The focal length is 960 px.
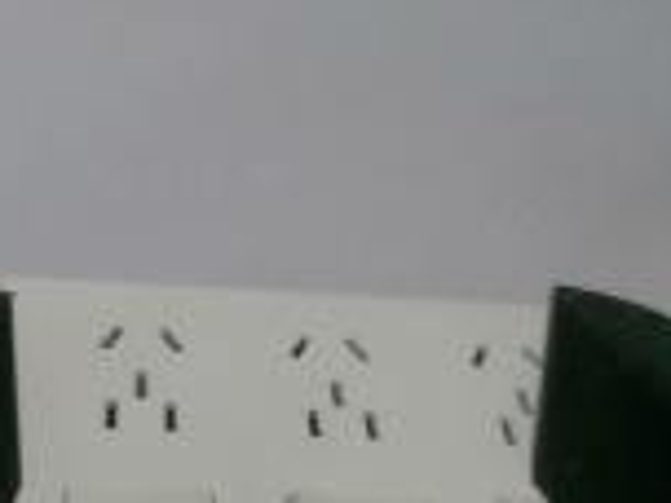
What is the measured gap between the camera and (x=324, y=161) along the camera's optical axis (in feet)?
1.100

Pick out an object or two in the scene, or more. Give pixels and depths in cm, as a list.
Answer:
- strip [302, 439]: 20.5 cm

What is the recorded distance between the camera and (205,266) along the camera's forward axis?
11.01 inches

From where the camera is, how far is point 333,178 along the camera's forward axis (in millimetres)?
328

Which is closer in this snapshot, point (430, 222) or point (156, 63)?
point (430, 222)

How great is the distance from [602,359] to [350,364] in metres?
0.133

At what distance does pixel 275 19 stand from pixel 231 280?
174 millimetres

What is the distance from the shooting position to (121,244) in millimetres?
279

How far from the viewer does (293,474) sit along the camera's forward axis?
0.197 metres

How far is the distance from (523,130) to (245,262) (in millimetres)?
143

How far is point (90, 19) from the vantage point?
15.16 inches

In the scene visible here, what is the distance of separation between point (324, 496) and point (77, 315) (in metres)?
0.072

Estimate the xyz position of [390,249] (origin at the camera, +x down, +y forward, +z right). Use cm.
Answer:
(0.0, 30.4, 1.6)

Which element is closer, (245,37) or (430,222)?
(430,222)

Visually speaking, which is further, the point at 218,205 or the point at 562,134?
the point at 562,134

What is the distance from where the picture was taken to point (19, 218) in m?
0.279

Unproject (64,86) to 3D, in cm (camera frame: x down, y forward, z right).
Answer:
(-6.1, 34.2, -9.9)

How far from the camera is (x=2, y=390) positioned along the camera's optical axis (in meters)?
0.093
